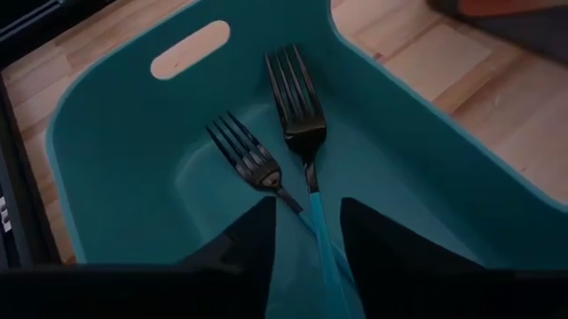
Which half, bottom or top, does the teal tray at (133, 168) occupy after the frame is given a three-quarter turn clockwise?
=> bottom
If this photo were rotated 180 degrees, which side would the teal tray at (133, 168) be on, left or right?
=> right
